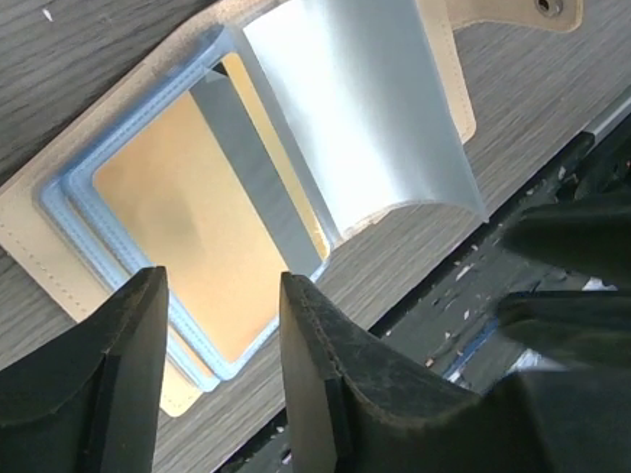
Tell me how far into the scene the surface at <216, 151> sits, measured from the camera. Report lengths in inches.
Roughly 6.8 inches.

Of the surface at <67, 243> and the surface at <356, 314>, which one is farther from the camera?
The surface at <356, 314>.

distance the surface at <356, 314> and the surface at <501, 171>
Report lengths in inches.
Roughly 4.4 inches.

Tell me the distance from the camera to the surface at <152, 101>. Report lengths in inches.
Roughly 6.0 inches.

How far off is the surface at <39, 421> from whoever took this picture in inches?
Roughly 2.0 inches.

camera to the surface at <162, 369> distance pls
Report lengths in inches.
Roughly 5.2 inches.

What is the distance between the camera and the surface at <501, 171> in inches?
Roughly 12.6 inches.

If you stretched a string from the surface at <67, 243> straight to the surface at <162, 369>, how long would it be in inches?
Roughly 1.8 inches.

